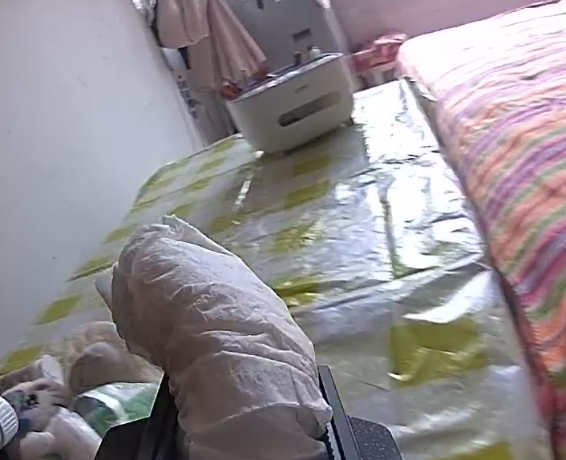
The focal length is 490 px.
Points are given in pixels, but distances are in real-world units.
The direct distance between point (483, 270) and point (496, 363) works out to 9.8 cm.
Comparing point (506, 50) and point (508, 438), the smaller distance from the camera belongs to point (508, 438).
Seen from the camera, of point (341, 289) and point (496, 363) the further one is point (341, 289).
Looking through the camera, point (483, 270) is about 33.8 cm away.
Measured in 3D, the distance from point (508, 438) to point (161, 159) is 139.2 cm.
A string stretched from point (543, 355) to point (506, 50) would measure 79.2 cm.
